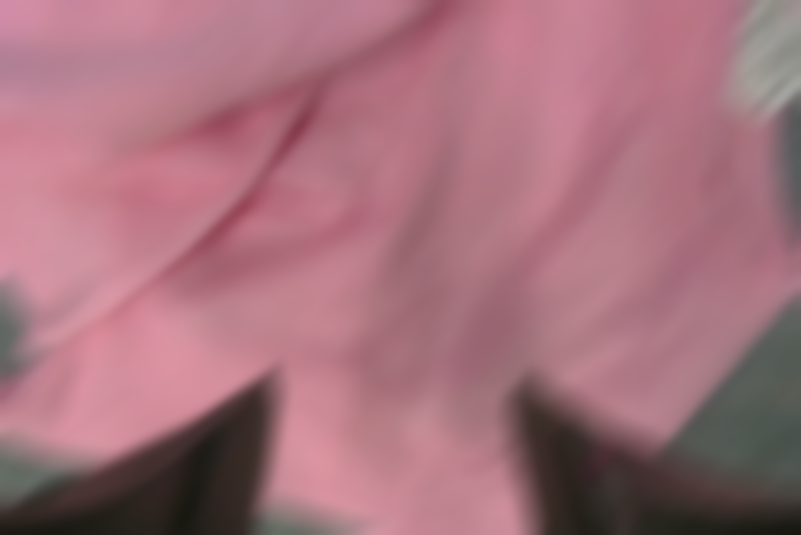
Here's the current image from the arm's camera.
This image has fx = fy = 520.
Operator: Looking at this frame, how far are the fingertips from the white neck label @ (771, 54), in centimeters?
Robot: 18.6 cm.
